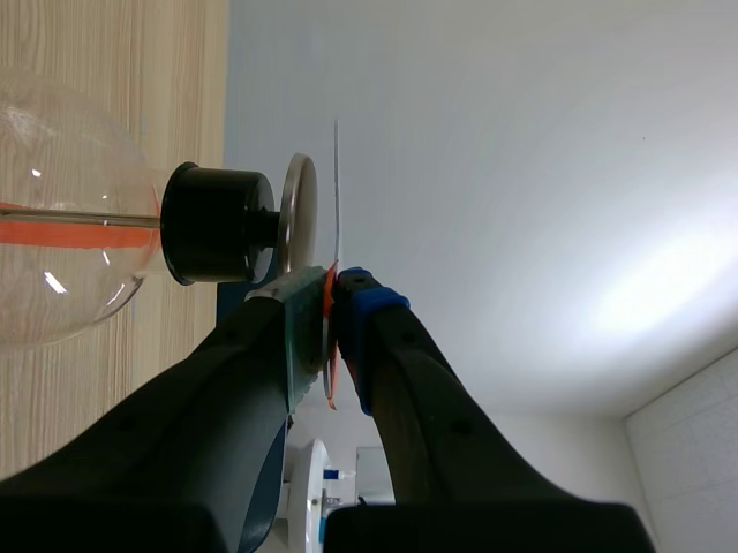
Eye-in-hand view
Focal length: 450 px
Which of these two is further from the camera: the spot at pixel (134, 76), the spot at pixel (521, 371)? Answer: The spot at pixel (521, 371)
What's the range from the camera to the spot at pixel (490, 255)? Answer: 1.49 meters
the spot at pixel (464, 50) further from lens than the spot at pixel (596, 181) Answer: No
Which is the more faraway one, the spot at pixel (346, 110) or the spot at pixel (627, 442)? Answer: The spot at pixel (627, 442)
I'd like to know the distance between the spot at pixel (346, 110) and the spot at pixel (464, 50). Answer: 0.30 meters
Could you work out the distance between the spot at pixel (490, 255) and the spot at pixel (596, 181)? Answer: 0.40 meters
